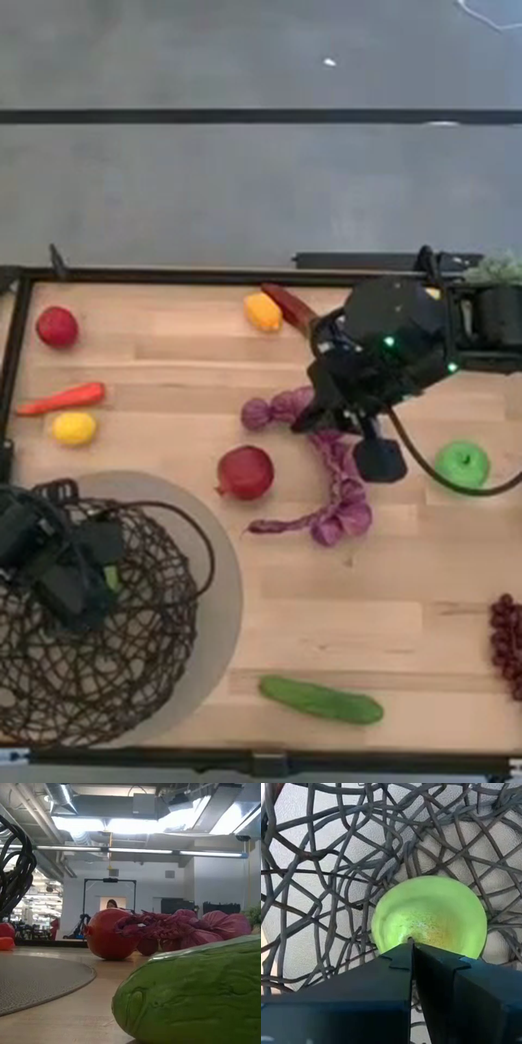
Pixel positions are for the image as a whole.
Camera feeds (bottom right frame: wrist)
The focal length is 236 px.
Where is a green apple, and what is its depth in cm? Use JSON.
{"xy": [430, 917], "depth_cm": 12.3}
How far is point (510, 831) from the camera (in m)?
0.178
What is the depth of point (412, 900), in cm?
13.0
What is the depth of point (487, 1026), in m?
0.047
